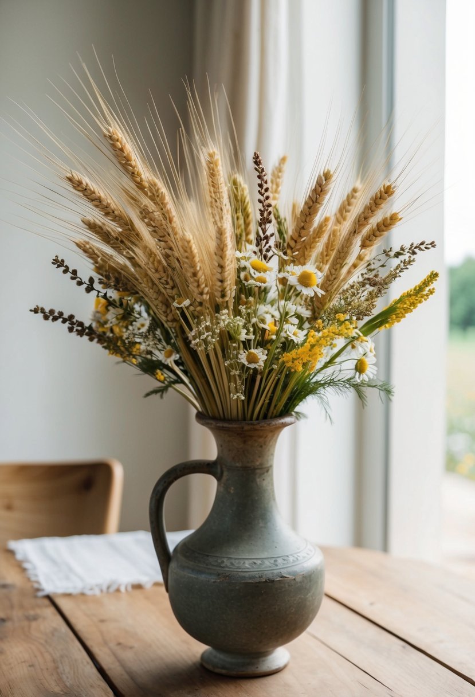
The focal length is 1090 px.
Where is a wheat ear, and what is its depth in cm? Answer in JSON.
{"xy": [222, 229], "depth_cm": 96.0}
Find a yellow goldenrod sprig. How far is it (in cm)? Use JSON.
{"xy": [318, 344], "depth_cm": 96.6}
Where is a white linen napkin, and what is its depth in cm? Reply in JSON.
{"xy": [92, 562], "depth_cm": 137.4}
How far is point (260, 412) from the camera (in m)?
1.023
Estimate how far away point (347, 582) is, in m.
1.309
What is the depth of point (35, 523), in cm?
160.0
